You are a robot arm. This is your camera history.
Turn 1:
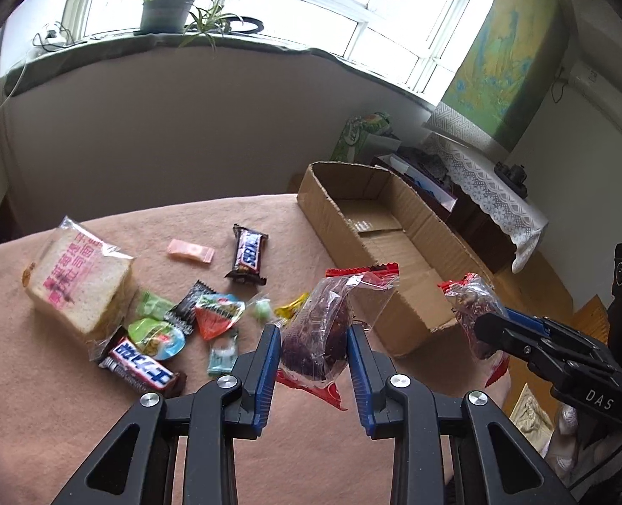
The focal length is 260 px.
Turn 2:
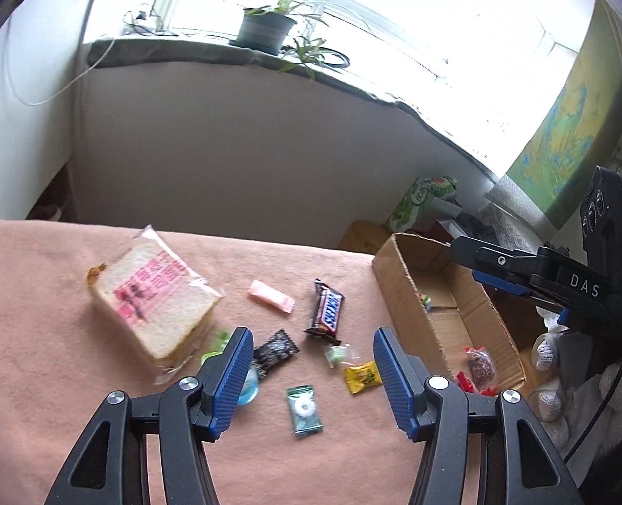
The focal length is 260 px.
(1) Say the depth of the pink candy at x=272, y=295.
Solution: Depth: 26.8 cm.
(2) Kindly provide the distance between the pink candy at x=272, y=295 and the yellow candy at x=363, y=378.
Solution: It's about 12.7 cm.
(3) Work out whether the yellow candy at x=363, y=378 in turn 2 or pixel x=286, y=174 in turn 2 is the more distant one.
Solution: Pixel x=286, y=174 in turn 2 sits farther back.
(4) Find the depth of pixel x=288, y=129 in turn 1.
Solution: It's about 75.8 cm away.
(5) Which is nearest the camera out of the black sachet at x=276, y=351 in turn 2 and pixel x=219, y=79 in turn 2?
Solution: The closer one is the black sachet at x=276, y=351 in turn 2.
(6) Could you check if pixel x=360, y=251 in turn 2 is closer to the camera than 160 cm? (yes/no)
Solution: Yes
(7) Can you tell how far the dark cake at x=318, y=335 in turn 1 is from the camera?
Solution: The dark cake at x=318, y=335 in turn 1 sits about 10.2 cm away.
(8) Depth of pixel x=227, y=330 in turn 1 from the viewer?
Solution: The camera is 20.6 cm from pixel x=227, y=330 in turn 1.
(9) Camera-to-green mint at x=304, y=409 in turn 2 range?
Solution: 19.5 cm.
